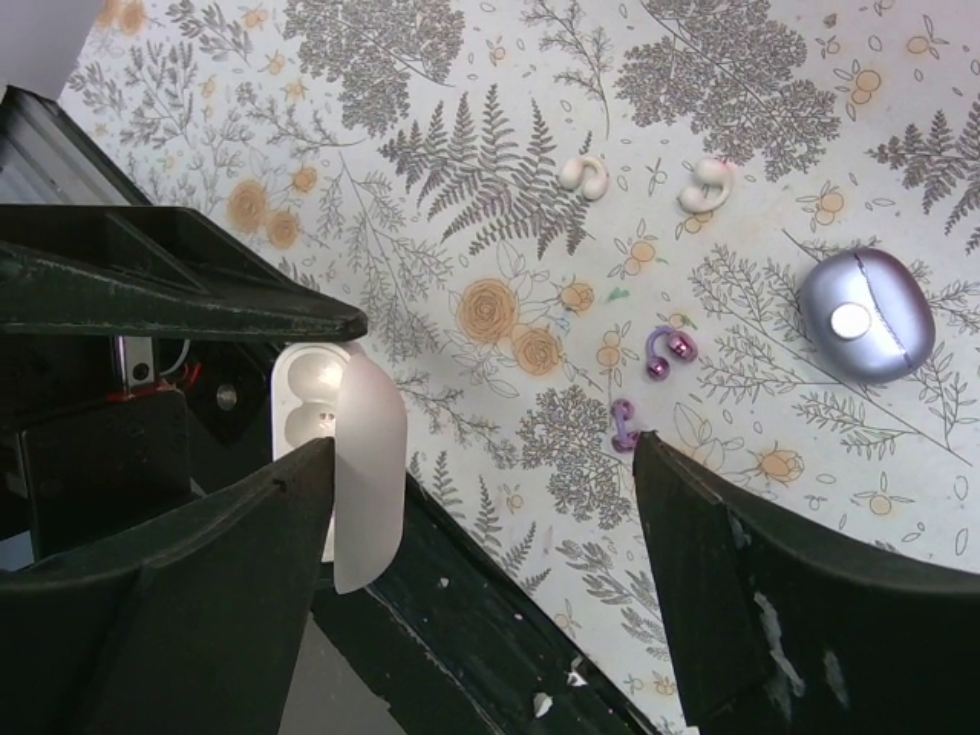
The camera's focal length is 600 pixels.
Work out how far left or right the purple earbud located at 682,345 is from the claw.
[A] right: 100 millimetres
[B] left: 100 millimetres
[A] right: 100 millimetres
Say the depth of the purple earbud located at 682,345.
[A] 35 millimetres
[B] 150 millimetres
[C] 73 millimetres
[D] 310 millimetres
[D] 310 millimetres
